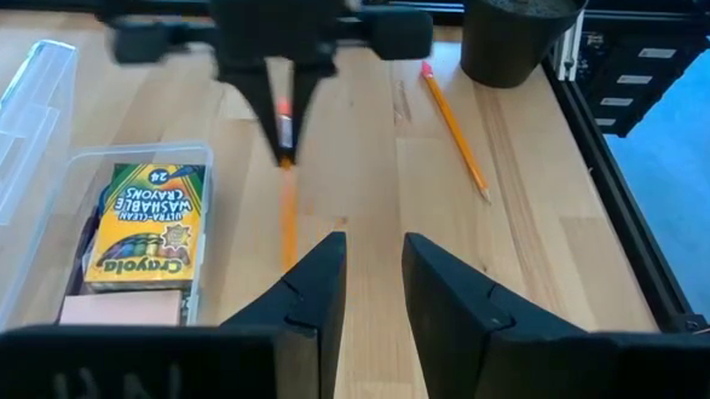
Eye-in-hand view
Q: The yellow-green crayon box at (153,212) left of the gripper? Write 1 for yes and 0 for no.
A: 1
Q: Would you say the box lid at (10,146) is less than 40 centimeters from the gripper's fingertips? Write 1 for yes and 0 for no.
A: 1
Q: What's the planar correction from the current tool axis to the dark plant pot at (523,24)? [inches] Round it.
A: right by 6 inches, then up by 3 inches
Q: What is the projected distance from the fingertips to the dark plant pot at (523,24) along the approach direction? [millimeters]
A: 302 millimeters
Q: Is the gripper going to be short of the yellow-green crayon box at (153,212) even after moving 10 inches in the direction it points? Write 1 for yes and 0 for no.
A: 0
